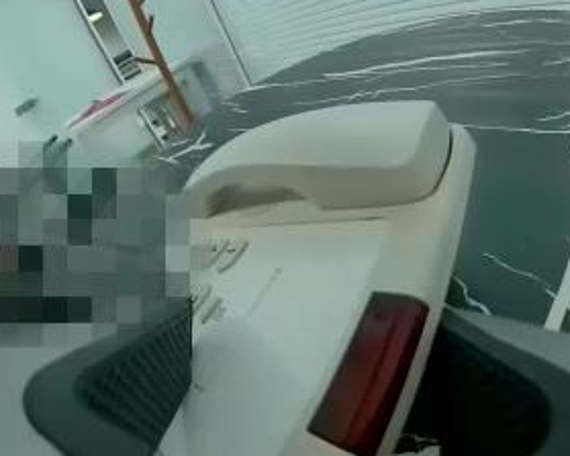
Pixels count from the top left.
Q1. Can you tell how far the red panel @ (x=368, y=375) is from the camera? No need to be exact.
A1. It's roughly 65mm from the lens.

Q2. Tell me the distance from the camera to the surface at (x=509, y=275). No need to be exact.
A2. Somewhere near 148mm.

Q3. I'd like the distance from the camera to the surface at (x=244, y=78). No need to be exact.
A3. Looks like 1167mm.

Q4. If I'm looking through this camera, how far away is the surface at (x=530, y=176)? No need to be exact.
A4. Roughly 180mm from the viewpoint.

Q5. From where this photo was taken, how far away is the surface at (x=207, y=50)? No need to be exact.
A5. It's 1188mm away.

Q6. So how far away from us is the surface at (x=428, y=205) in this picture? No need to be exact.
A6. 84mm.

